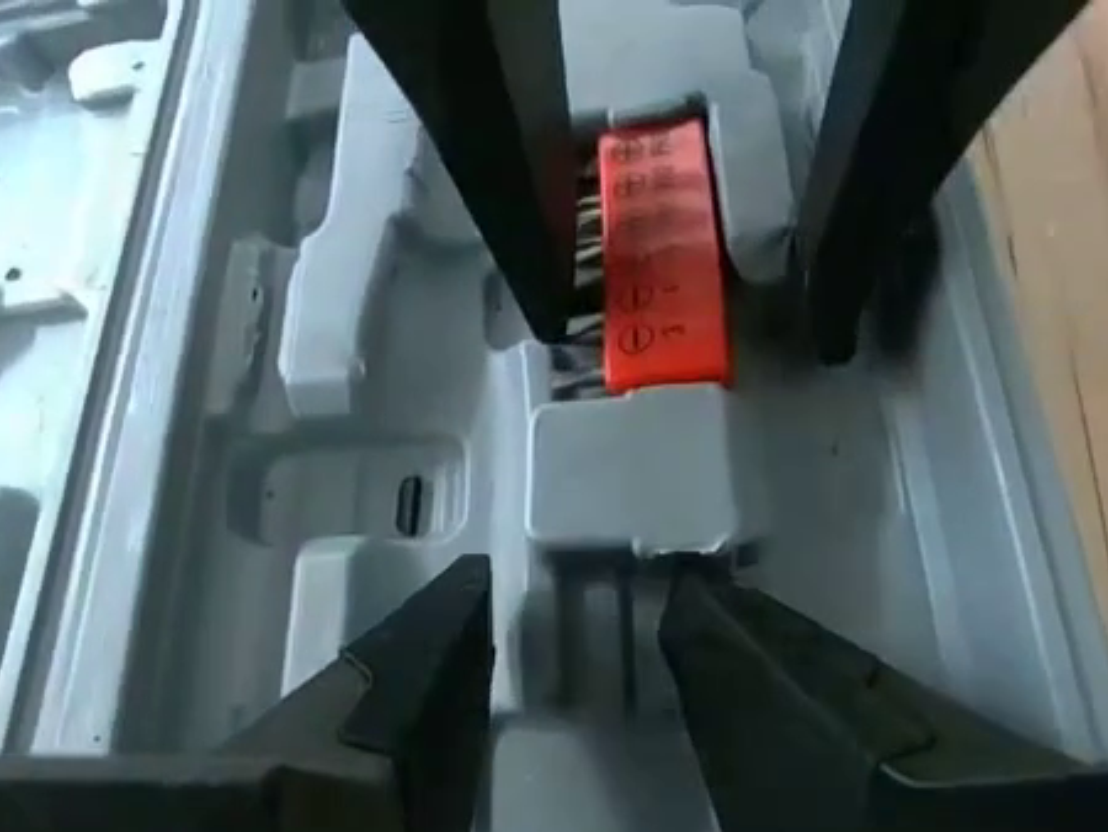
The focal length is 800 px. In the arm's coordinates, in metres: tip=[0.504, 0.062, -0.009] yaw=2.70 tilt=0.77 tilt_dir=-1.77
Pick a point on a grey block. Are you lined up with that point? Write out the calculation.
Grey block: at (631, 468)
Going straight down, the gripper lands at: (582, 589)
Error right in the picture ≈ 0.009 m
Error up in the picture ≈ 0.011 m
Picture right, in the arm's axes = (cos(yaw), sin(yaw)) = (cos(2.70), sin(2.70)) = (-0.904, 0.427)
Picture up, in the arm's axes = (-sin(yaw), cos(yaw)) = (-0.427, -0.904)
Move = error right × picture right + error up × picture up = 0.009 × (-0.904, 0.427) + 0.011 × (-0.427, -0.904) = (-0.013, -0.006) m
Goal = tip + move = (0.504, 0.062) + (-0.013, -0.006) = (0.491, 0.056) m
Length of the move = √((-0.013)² + (-0.006)²) = 0.014 m
Lined up (within 0.02 m)? 0.014 < 0.02, so yes
